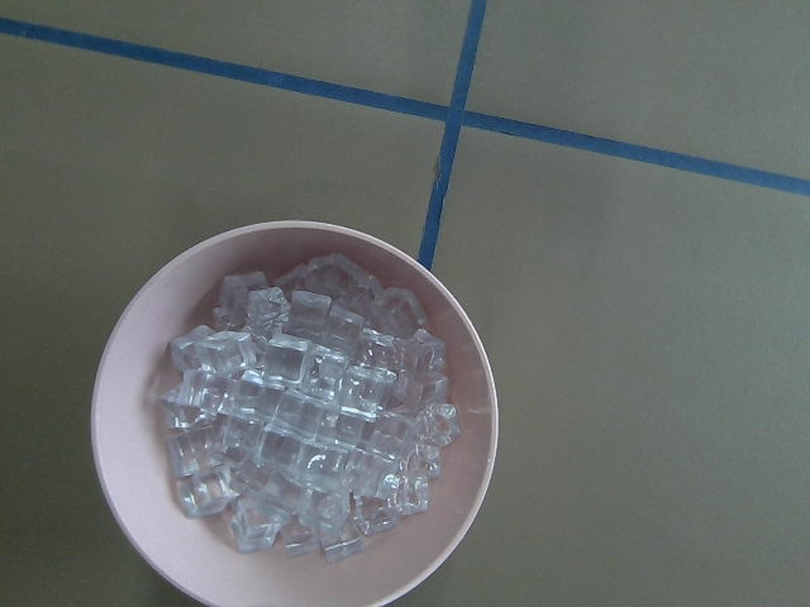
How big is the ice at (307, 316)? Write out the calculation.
True size ≈ 2.6 cm
Edge pixels: (303, 336), (312, 293)
Size in pixels = √((312 − 303)² + (336 − 293)²) = 44 px
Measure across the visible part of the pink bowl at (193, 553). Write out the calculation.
True size ≈ 20.1 cm
Edge pixels: (91, 414), (496, 414)
Size in pixels = 496 − 91 = 405 px
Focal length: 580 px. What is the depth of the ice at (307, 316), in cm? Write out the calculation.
Depth = focal length × true size / size in pixels = 580 × 2.6 / 44 = 34.3 cm
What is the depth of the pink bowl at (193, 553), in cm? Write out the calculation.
Depth = focal length × true size / size in pixels = 580 × 20.1 / 405 = 28.8 cm
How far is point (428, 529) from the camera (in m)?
0.32
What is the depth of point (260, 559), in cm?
33.5
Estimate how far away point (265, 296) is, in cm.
33.4
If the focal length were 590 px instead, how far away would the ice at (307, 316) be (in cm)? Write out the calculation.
Depth = focal length × true size / size in pixels = 590 × 2.6 / 44 = 34.9 cm
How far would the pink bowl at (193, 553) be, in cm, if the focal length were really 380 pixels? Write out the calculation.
Depth = focal length × true size / size in pixels = 380 × 20.1 / 405 = 18.9 cm
